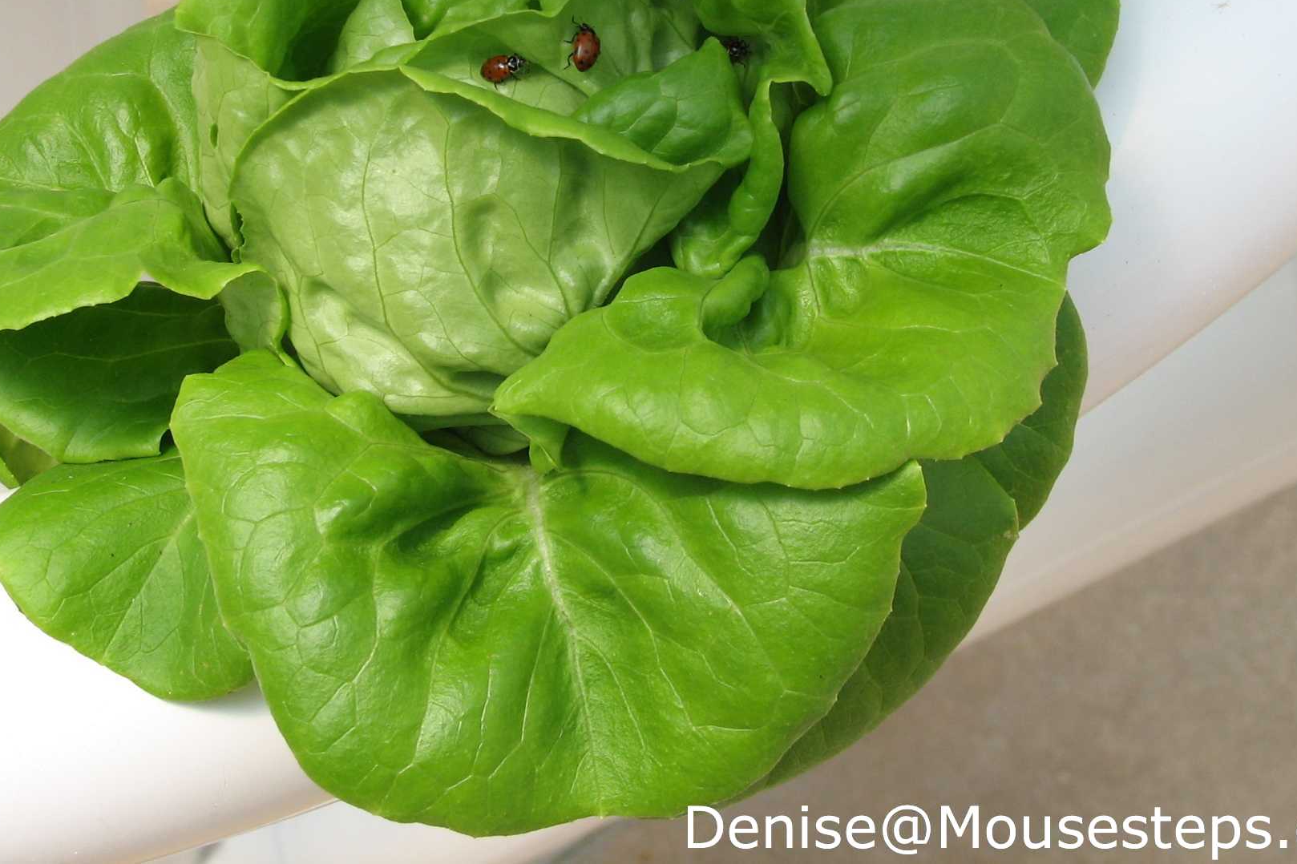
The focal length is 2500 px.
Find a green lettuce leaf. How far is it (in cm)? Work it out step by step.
Location: (519, 611)
Endpoints: (205, 547), (853, 668)
Size in pixels = sqrt((853 - 205)**2 + (668 - 547)**2) = 659 px
Real size ~ 12.8 cm
Distance = focal length * real size / size in pixels = 2500 * 12.8 / 659 = 48.6 cm
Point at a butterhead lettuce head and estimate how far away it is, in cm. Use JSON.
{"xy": [532, 311], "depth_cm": 50.9}
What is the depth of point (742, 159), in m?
0.512
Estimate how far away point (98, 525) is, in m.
0.513
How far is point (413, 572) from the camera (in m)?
0.490
